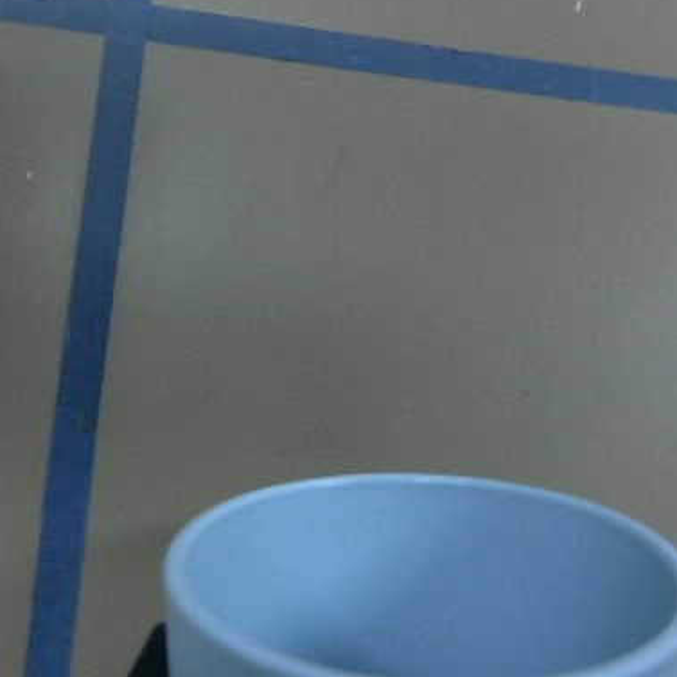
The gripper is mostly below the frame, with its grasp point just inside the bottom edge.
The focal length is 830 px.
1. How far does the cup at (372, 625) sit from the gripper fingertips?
0.9 cm
